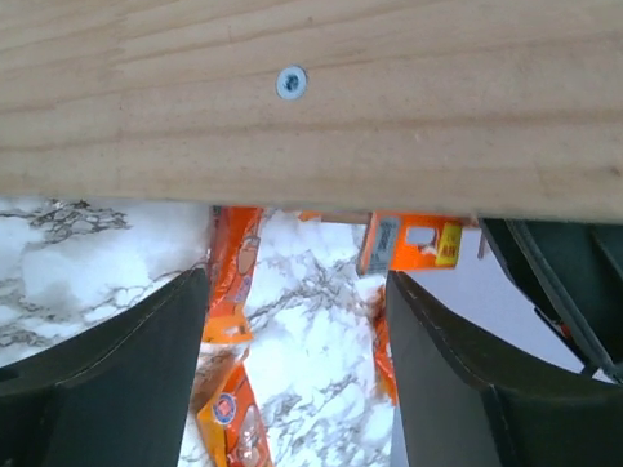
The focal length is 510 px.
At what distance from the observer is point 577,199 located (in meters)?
0.107

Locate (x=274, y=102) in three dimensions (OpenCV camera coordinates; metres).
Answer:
(-0.011, -0.038, 0.147)

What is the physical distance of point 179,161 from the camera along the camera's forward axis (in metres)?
0.166

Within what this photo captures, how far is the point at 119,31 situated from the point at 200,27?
0.040 m

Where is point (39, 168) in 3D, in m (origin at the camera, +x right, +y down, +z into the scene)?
(-0.111, -0.027, 0.205)

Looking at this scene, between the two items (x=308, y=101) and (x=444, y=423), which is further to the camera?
(x=308, y=101)

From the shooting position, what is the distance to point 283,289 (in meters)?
0.521

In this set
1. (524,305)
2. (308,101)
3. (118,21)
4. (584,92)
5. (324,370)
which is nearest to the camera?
(584,92)

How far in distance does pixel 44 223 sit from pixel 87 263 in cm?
3.9

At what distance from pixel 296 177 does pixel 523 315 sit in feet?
2.396

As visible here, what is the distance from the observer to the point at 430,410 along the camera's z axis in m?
0.095

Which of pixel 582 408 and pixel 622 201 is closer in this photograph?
pixel 582 408

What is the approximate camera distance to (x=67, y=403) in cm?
6.8

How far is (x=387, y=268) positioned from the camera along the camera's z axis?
6.40 inches

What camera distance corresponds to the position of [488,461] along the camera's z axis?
0.063 metres

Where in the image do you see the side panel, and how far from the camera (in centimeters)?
(352,32), 13.4 centimeters

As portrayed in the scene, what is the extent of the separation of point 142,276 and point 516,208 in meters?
0.304

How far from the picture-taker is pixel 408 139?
126mm
